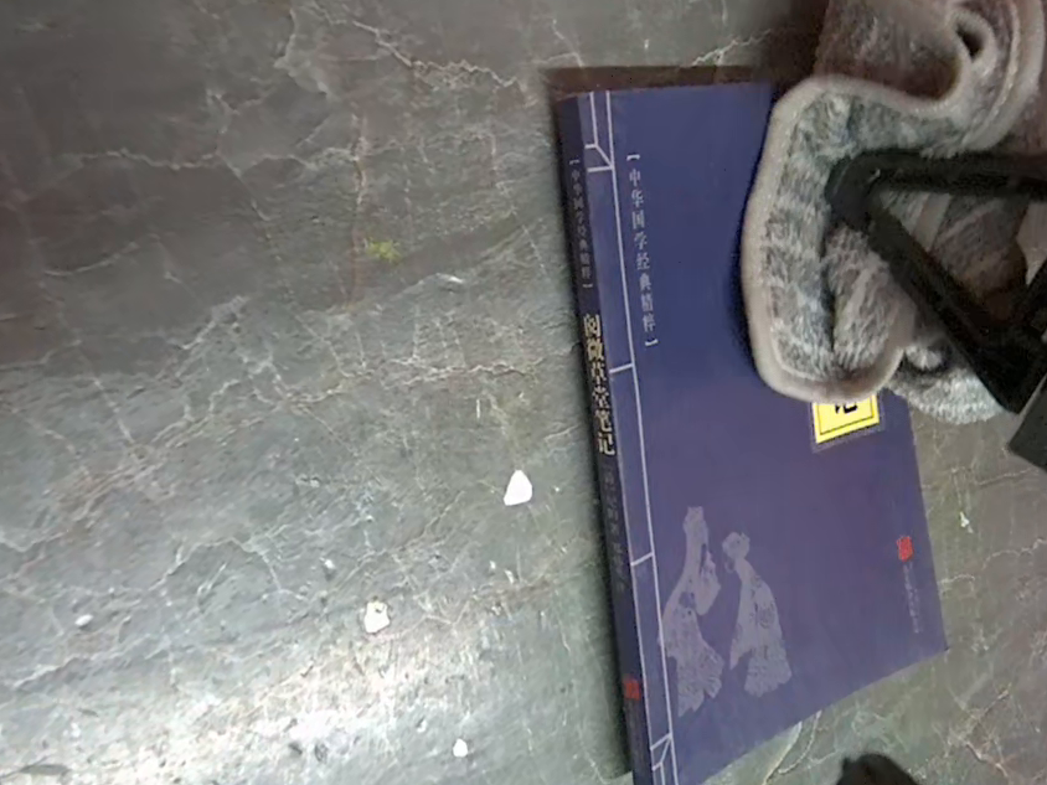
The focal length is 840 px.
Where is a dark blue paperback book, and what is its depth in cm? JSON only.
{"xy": [762, 518], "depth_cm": 25.4}
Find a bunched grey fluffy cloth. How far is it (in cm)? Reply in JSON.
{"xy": [801, 274], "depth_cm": 25.2}
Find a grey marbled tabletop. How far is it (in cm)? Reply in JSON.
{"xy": [14, 367], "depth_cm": 16.1}
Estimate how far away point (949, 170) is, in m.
0.232
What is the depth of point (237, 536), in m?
0.184
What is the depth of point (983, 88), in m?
0.217
